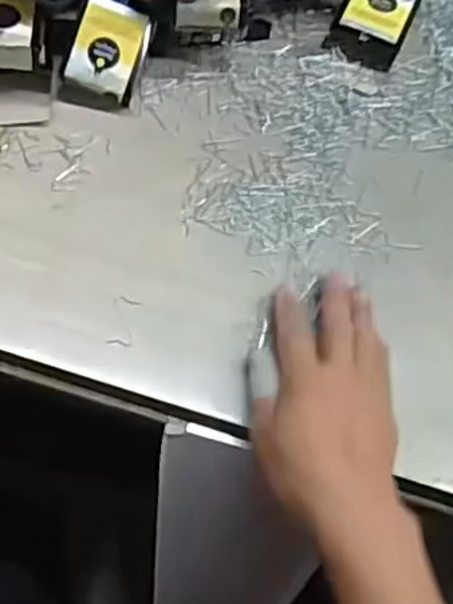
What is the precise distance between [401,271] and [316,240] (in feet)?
0.189

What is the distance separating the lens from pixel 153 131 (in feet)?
1.853

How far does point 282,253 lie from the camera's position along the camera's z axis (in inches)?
20.96

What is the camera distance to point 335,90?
2.003 feet

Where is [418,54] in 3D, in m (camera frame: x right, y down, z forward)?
(0.145, -0.193, 0.643)

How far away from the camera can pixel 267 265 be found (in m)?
0.527

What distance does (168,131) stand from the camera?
56.7 cm

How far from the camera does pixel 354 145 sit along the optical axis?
58.8 centimetres

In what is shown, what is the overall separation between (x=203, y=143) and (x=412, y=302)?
18.3cm

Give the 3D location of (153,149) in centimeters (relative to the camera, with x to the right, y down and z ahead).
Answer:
(-5.4, -10.9, 55.6)

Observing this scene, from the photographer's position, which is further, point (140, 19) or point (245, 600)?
point (140, 19)

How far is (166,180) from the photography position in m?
0.545

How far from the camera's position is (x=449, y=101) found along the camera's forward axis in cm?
62.6

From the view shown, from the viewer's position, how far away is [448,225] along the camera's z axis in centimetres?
56.4

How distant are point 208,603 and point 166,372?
0.148m

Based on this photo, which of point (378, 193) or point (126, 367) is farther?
point (378, 193)

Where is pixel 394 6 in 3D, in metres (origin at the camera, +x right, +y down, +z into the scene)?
(0.126, -0.230, 0.639)

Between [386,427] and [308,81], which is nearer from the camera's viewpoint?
[386,427]

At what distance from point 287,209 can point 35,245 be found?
0.176m

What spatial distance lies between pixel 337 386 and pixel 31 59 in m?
0.305

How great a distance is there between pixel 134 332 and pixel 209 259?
0.244 ft
